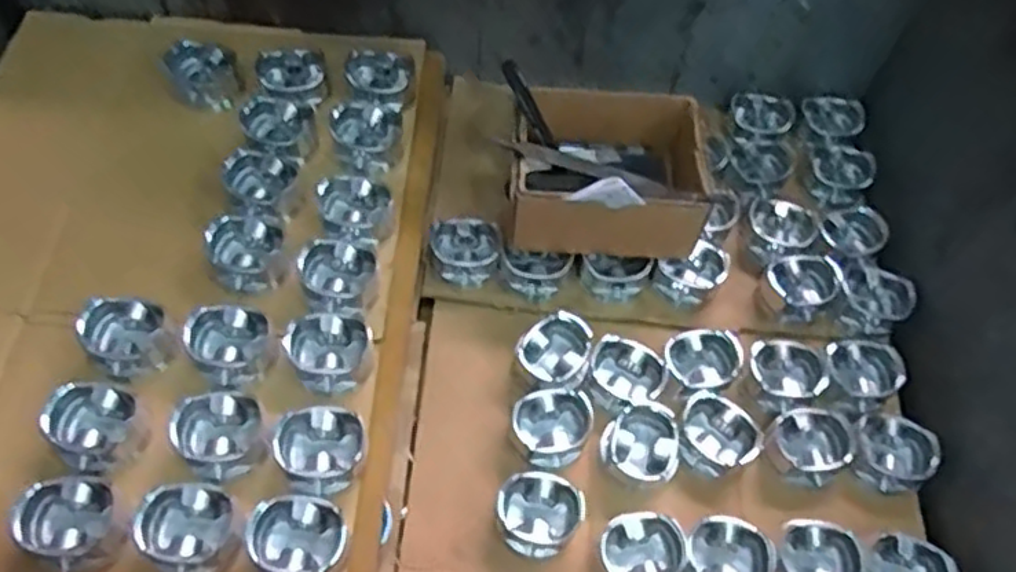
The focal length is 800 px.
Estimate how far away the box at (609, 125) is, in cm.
85.1
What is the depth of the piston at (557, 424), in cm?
77.9
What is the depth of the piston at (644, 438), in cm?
77.8
